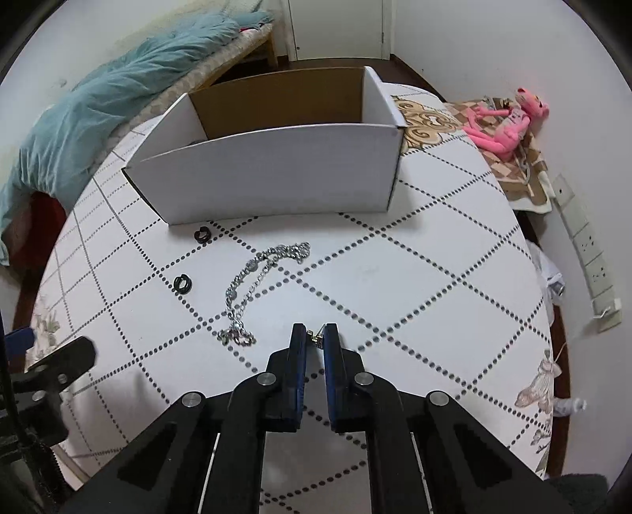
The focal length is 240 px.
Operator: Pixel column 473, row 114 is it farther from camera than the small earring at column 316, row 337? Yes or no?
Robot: Yes
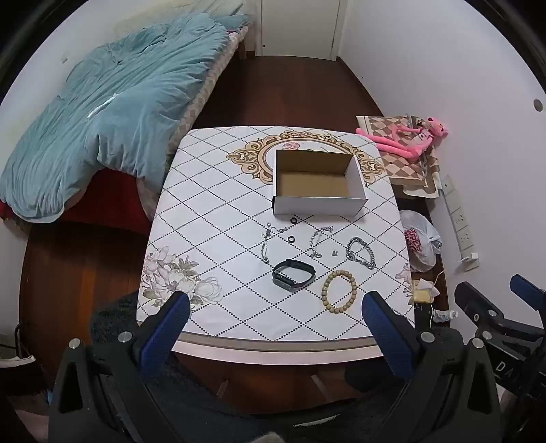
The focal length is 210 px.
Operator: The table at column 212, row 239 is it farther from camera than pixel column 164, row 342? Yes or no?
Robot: Yes
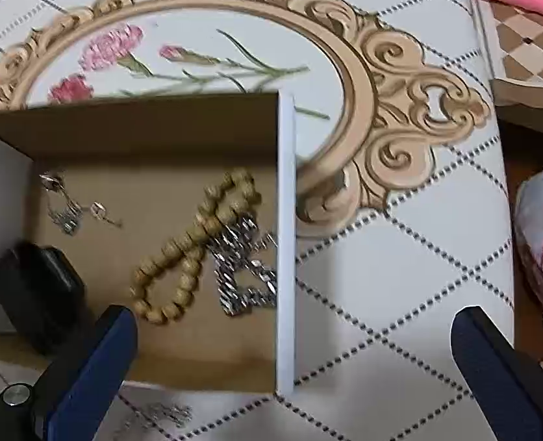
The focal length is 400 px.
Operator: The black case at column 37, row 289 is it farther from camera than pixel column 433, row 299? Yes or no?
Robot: No
